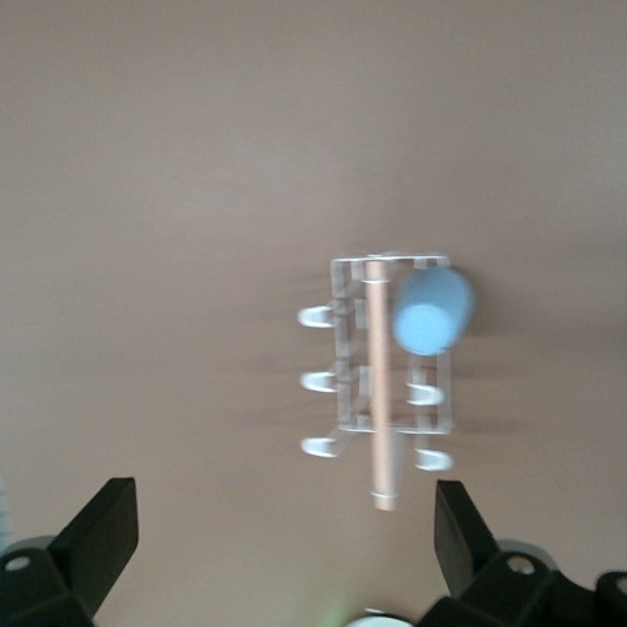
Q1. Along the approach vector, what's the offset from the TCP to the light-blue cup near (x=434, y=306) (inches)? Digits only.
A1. 12.1

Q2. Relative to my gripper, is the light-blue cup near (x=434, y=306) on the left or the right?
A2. right

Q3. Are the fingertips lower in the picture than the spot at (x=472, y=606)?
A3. no

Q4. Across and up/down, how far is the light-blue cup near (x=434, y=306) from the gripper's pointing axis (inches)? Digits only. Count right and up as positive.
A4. (4.6, 1.9)

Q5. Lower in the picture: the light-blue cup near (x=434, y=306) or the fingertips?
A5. the fingertips

